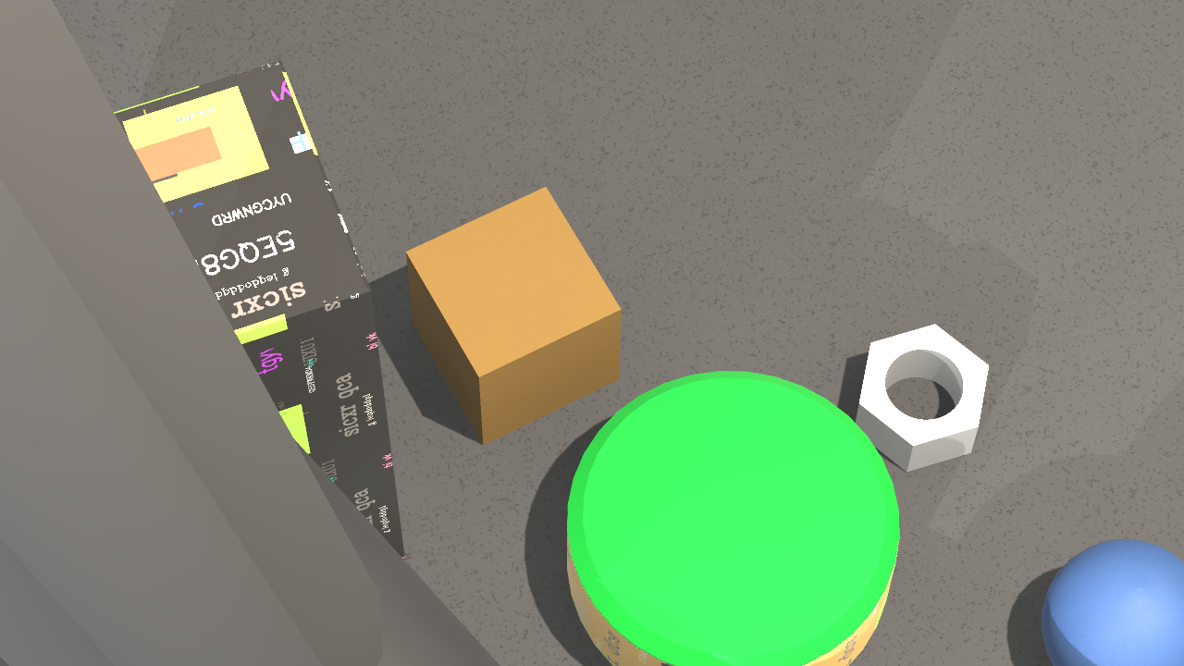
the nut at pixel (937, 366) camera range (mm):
816
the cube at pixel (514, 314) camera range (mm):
785
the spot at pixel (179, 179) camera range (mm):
664
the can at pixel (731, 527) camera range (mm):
766
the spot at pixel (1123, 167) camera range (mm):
855
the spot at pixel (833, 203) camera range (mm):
849
